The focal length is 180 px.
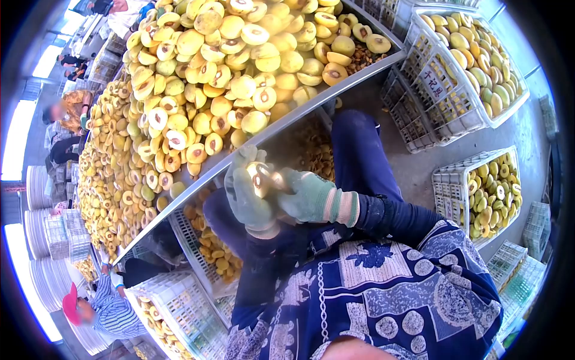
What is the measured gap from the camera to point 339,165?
1.358 ft

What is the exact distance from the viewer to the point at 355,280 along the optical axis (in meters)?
0.211

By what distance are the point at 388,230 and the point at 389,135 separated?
0.682 meters

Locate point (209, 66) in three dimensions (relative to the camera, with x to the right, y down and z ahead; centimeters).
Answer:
(-16.4, -25.4, 34.0)

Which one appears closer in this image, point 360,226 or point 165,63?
point 360,226

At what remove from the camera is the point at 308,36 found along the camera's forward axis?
1.117 ft

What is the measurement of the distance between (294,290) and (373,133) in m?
0.346

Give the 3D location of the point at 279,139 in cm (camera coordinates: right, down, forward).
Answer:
(-1.0, -15.5, 72.7)

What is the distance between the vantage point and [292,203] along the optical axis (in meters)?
0.272

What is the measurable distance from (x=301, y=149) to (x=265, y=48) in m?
0.392

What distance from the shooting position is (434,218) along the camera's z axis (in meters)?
0.220

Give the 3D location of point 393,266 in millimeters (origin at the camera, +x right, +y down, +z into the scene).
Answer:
(154, 121, 198)

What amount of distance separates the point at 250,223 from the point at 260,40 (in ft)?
1.220

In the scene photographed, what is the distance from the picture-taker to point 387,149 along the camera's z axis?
0.767 m

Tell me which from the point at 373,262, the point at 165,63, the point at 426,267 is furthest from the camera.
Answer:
the point at 165,63

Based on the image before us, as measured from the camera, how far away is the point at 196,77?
37.5 centimetres

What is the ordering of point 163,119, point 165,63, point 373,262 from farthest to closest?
1. point 163,119
2. point 165,63
3. point 373,262

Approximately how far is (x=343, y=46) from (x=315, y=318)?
0.549 m

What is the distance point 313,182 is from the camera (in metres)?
0.270

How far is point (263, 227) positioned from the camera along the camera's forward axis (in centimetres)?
30.1

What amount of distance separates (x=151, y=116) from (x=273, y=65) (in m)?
0.351

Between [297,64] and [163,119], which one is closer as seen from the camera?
[297,64]
